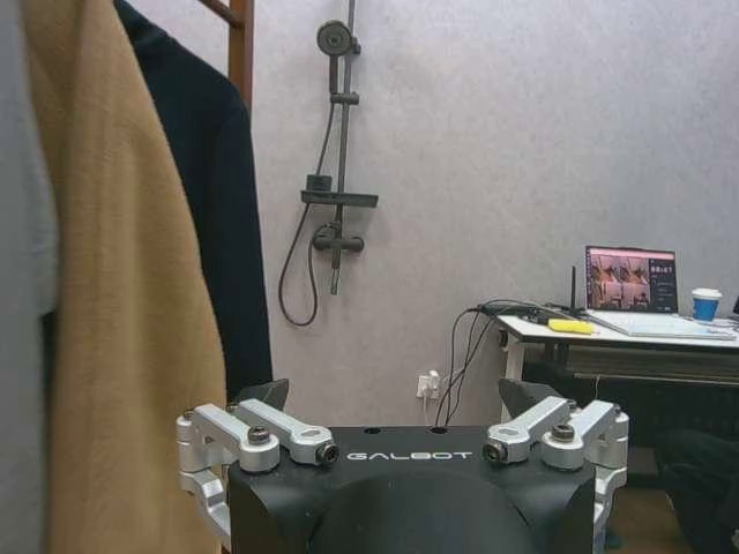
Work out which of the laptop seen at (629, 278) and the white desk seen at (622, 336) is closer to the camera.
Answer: The white desk.
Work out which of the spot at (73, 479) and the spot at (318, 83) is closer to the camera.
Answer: The spot at (73, 479).
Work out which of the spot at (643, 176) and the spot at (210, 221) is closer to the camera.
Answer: The spot at (210, 221).
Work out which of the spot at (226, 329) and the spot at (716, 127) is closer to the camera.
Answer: The spot at (226, 329).
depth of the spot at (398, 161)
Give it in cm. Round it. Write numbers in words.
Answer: One hundred seventy-six centimetres.
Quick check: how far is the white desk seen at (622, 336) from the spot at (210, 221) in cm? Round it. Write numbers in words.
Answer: One hundred twenty-four centimetres.
